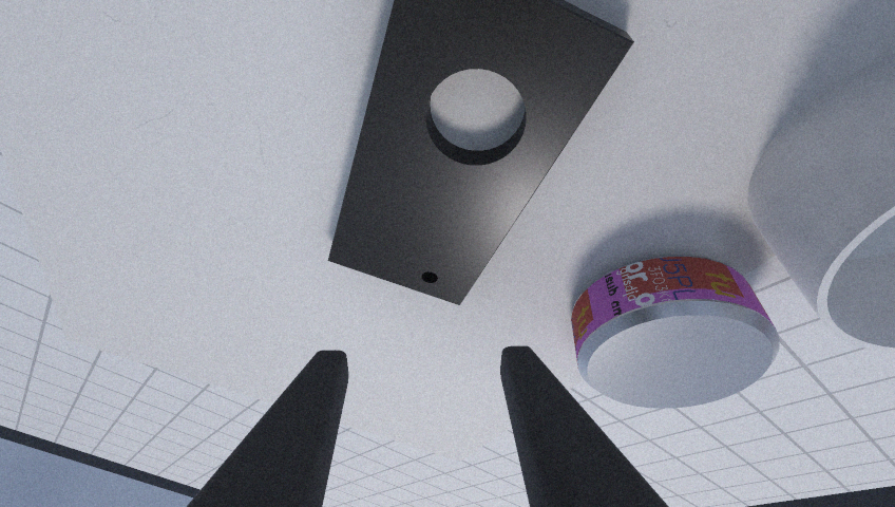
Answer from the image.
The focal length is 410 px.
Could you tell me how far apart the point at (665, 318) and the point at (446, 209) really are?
100 millimetres
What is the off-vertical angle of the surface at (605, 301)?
0°
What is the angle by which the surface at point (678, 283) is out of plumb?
0°
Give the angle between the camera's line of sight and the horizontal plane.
47°
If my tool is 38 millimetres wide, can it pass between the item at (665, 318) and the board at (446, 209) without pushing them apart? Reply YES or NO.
YES
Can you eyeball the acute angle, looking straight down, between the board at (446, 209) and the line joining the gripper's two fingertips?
71°
